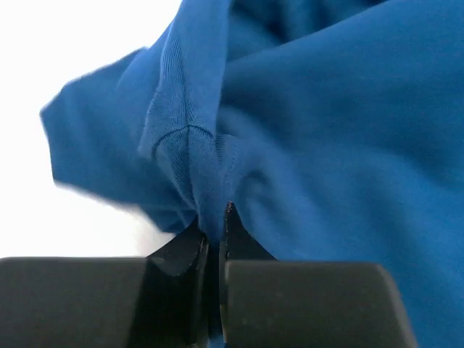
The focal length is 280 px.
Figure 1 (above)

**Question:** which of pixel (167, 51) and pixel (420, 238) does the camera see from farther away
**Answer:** pixel (420, 238)

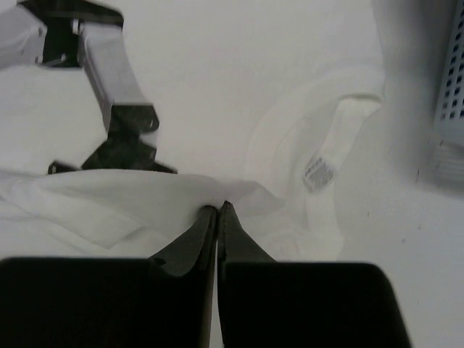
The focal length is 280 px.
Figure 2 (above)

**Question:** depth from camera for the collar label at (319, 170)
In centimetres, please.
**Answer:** 27.4 centimeters

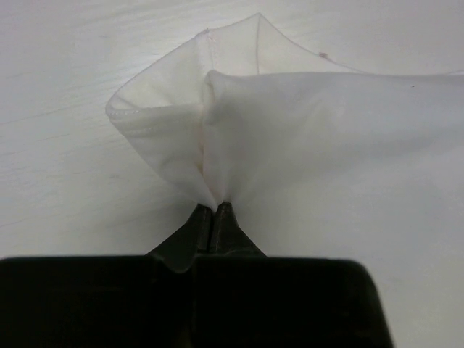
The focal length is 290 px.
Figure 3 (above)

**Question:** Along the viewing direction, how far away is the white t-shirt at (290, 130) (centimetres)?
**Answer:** 15.0 centimeters

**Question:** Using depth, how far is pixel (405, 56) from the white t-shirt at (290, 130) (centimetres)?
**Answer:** 7.0 centimeters

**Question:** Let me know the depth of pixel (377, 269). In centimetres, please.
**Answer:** 16.9 centimeters

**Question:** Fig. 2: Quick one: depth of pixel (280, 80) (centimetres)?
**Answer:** 25.8 centimeters

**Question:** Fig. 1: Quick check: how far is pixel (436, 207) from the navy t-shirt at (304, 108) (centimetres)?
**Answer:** 7.9 centimeters

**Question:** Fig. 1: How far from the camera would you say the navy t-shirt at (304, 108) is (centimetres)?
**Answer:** 13.6 centimeters

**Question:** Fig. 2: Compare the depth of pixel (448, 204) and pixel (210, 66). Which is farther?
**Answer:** pixel (448, 204)

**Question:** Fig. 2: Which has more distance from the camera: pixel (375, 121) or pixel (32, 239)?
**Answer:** pixel (375, 121)

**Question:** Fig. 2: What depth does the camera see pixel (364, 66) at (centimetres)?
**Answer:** 26.8 centimeters

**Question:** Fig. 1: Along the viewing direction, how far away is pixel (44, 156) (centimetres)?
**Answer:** 17.2 centimeters

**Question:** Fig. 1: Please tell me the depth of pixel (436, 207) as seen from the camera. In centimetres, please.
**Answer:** 13.4 centimeters

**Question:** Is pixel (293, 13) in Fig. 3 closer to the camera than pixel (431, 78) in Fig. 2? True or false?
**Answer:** true

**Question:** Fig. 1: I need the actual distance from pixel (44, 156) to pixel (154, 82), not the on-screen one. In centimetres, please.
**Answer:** 10.0 centimeters

